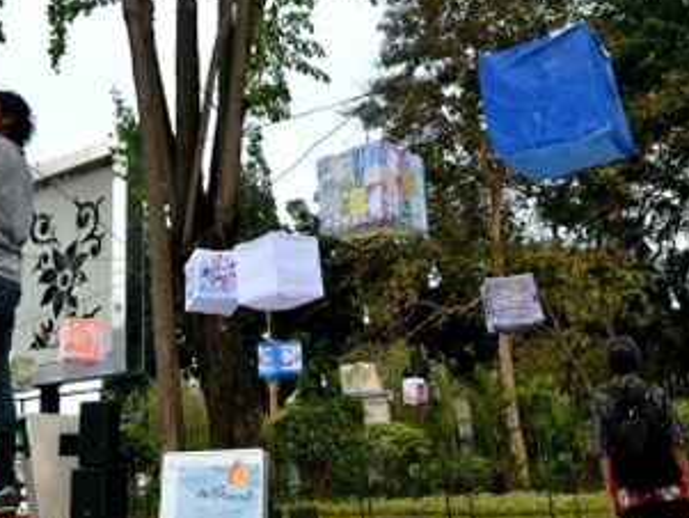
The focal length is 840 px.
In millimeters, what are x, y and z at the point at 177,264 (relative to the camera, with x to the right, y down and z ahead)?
(-1699, 58, 8389)

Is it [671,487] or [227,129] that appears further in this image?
[227,129]

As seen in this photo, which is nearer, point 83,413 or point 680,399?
point 83,413

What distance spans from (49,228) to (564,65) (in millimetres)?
11876

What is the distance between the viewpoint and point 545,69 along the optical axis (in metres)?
6.78

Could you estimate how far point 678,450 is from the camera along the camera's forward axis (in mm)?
4936

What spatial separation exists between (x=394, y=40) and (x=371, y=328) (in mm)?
7125

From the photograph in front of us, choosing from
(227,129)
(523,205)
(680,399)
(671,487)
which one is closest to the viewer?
(671,487)

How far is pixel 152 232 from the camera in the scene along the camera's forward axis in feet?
26.7

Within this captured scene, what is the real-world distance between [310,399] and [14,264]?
56.8 feet

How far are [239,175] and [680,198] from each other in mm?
15360

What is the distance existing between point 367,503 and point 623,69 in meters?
12.7

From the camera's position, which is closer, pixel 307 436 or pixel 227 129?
pixel 227 129

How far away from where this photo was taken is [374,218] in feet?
35.8

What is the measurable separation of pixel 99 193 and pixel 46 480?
532 cm

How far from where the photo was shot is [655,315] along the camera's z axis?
2199 cm

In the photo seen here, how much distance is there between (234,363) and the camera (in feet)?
26.9

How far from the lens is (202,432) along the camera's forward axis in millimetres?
23971

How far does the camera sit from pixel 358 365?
2196cm

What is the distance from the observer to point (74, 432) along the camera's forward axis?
13531mm

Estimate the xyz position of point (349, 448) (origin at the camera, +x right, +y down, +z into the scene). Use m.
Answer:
(0.06, 4.34, 19.84)

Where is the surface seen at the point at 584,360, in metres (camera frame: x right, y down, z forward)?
(5.98, 2.53, 22.17)

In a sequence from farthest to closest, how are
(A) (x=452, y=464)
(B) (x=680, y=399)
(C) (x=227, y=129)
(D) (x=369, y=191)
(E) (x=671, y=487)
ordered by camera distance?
(A) (x=452, y=464)
(B) (x=680, y=399)
(D) (x=369, y=191)
(C) (x=227, y=129)
(E) (x=671, y=487)
